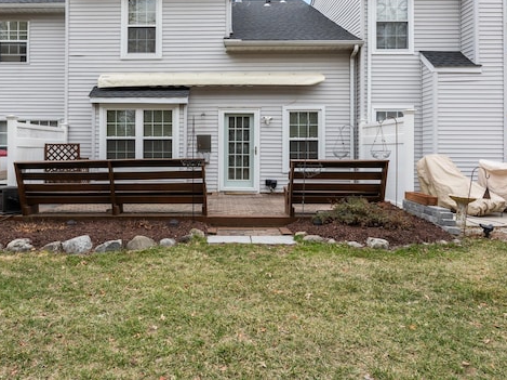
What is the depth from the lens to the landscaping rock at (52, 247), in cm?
527.7
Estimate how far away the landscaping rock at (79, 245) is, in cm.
523.4
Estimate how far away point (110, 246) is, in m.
5.266
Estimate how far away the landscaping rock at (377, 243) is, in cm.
537.5
